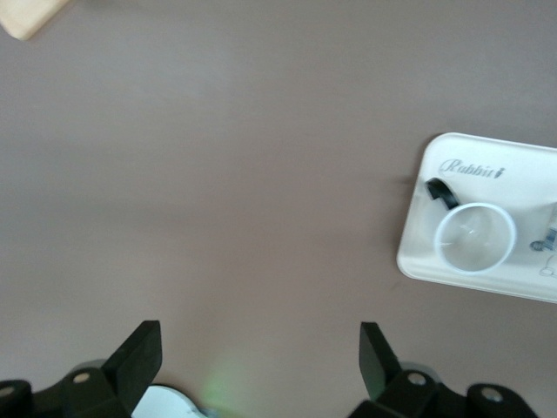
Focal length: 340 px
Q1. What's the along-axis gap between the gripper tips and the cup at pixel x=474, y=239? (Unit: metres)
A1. Approximately 0.335 m.

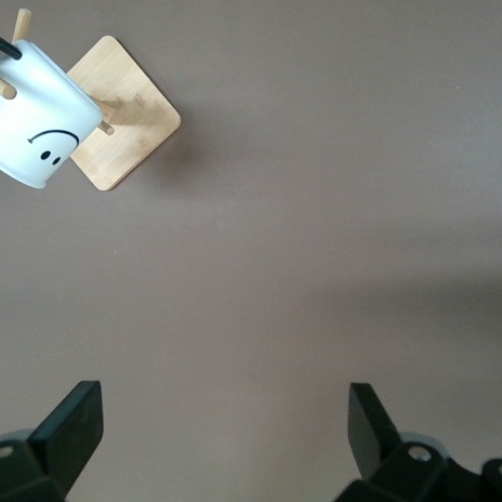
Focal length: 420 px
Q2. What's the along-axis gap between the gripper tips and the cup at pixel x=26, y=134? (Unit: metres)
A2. Approximately 0.170 m.

